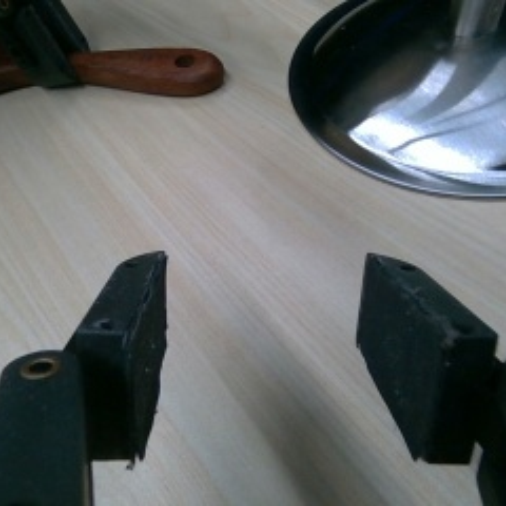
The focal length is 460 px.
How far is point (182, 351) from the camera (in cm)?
15.0
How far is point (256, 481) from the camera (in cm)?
12.5
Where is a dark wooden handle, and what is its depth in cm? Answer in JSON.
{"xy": [173, 72], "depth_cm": 21.3}
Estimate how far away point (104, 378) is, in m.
0.07
